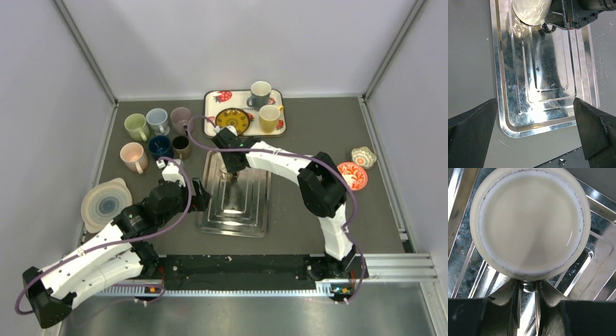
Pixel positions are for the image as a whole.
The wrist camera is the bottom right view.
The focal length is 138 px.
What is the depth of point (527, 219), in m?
0.094
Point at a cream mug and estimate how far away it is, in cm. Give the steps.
Position in the image: (529, 220)
Edges: (469, 224), (590, 224)
Size in pixels = 590 − 469 = 121 px
Actual size ≈ 8.3 cm
Depth = focal length × actual size / size in pixels = 138 × 8.3 / 121 = 9.5 cm
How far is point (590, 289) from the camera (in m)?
0.209
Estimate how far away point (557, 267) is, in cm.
9.9
